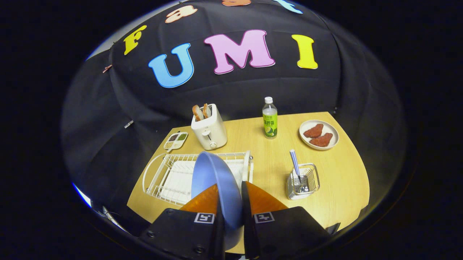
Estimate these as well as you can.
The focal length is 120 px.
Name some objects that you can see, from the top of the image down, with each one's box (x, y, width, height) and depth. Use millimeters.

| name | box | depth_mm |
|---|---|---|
| colorful letter cutout | [148, 43, 46, 45] | 508 |
| green labeled bottle | [262, 97, 15, 42] | 441 |
| bread slice | [203, 103, 9, 15] | 521 |
| white toaster | [191, 104, 36, 46] | 493 |
| bread slice | [192, 105, 12, 16] | 528 |
| white round plate | [299, 120, 40, 30] | 510 |
| brown meat steak | [303, 124, 20, 14] | 459 |
| brown meat steak | [309, 133, 24, 14] | 406 |
| white dish rack | [142, 151, 112, 54] | 443 |
| metal wire basket | [286, 163, 34, 36] | 298 |

